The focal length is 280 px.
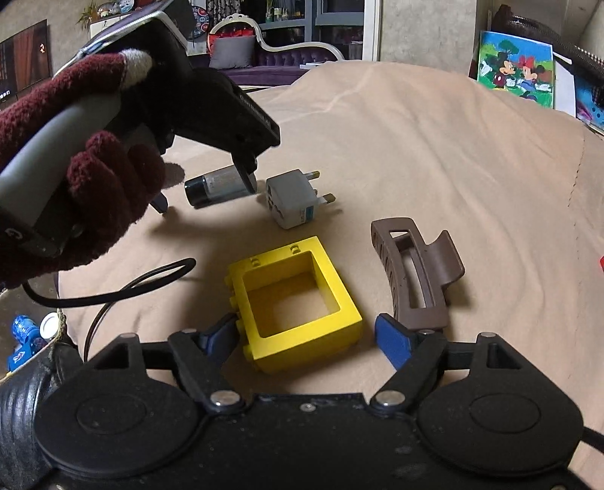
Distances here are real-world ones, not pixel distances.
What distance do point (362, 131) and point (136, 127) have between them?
32.7 centimetres

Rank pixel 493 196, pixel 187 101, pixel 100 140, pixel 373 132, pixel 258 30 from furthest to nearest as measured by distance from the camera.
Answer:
pixel 258 30
pixel 373 132
pixel 493 196
pixel 187 101
pixel 100 140

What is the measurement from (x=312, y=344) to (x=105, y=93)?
154mm

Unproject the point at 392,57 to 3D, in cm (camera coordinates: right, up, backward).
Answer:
(28.7, 65.7, -77.8)

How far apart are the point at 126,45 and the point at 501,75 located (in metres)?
0.91

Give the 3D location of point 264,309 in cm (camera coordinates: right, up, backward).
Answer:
(-2.7, -3.6, -16.1)

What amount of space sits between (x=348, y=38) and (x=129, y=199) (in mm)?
2241

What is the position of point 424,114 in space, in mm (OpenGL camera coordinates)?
(210, 245, -443)

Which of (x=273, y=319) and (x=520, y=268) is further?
(x=520, y=268)

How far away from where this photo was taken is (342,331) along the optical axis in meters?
0.12

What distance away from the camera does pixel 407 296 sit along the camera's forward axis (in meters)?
0.15

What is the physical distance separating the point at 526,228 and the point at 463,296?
14.6 cm

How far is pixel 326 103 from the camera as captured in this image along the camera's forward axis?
0.53 meters

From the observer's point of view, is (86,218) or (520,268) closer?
(86,218)

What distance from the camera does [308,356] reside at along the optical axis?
5.27 inches

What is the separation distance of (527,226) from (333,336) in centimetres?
25.8

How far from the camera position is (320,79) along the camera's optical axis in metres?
0.64

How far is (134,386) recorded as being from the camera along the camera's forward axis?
0.05m

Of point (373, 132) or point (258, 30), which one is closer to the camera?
point (373, 132)

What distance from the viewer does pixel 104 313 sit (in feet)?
0.62

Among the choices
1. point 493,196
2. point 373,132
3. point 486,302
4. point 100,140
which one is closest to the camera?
point 100,140

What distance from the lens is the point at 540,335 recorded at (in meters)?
0.15

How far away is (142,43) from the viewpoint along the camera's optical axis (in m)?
0.10
